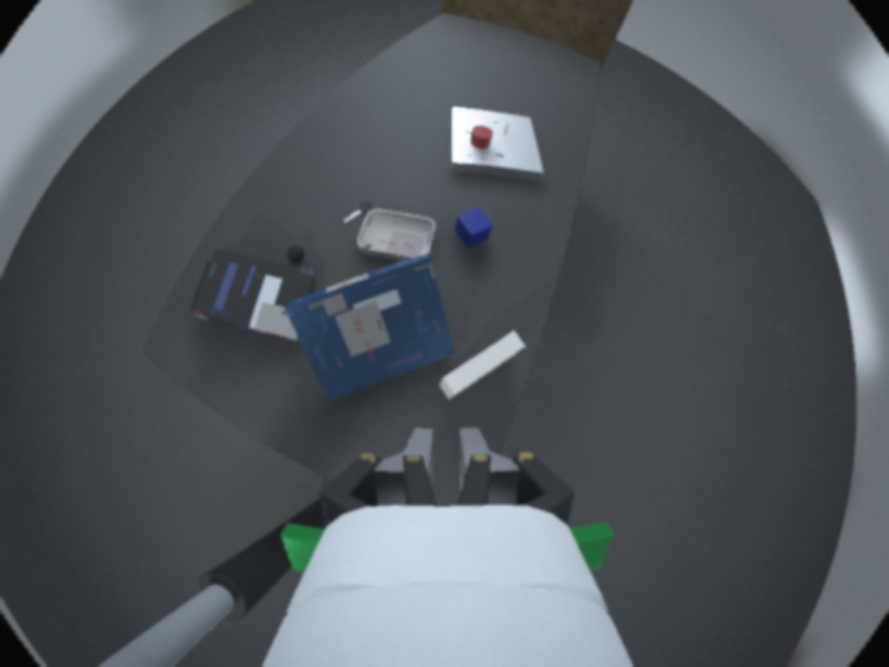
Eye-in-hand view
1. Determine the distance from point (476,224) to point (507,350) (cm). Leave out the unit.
20.0
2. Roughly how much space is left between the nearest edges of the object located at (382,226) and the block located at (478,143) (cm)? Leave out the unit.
13.0
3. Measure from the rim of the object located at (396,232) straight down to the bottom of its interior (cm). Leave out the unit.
1.3
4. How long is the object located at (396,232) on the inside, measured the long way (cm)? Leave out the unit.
10.6
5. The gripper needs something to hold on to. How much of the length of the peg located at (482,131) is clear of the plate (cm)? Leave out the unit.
2.8
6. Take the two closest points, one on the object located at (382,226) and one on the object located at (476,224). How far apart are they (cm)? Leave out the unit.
3.2
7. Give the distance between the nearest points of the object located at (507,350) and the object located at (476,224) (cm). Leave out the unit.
15.8
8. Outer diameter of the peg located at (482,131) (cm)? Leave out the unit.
4.1
